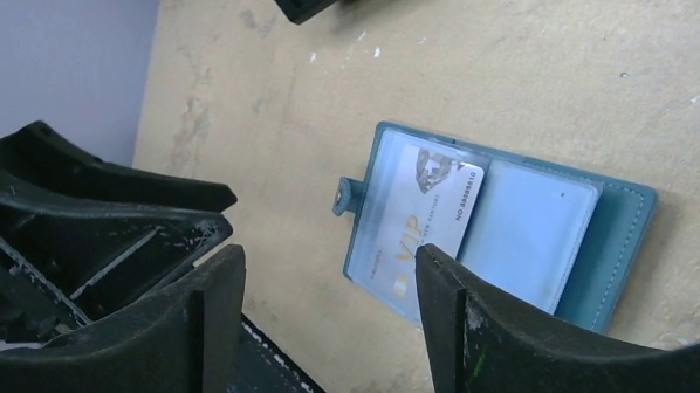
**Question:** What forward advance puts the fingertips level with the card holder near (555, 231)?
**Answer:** 26 mm

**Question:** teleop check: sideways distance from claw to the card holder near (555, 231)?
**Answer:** right by 91 mm

